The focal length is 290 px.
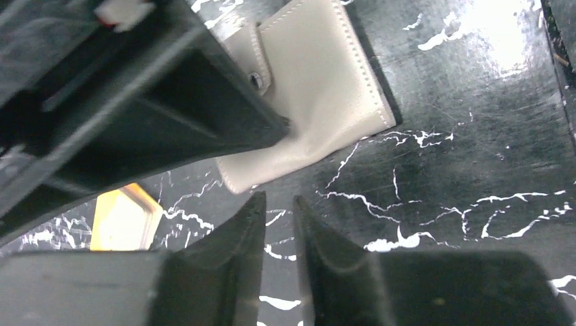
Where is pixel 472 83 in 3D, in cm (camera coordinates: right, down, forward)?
(8.3, -3.6, 13.3)

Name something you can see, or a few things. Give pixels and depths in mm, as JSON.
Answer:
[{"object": "orange block", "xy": [124, 217], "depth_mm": 241}]

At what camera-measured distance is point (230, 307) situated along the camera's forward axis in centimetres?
7.2

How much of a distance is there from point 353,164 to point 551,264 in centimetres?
10.0

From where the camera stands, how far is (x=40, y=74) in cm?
6.5

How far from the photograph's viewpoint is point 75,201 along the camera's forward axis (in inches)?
3.64

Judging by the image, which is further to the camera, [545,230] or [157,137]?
[545,230]

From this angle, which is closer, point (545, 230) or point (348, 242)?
point (348, 242)

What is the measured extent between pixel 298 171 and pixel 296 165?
0.061ft

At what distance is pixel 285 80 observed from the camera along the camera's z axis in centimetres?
15.4

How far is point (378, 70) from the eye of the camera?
14.9 cm

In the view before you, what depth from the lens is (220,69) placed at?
0.314 feet

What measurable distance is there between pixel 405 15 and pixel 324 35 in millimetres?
39

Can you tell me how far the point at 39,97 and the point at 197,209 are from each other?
0.152m

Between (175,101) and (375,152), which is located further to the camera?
(375,152)

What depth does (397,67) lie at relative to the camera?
0.475 feet

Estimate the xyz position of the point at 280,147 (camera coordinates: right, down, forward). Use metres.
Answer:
(-0.004, -0.009, 0.162)

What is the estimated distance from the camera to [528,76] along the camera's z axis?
0.125 m
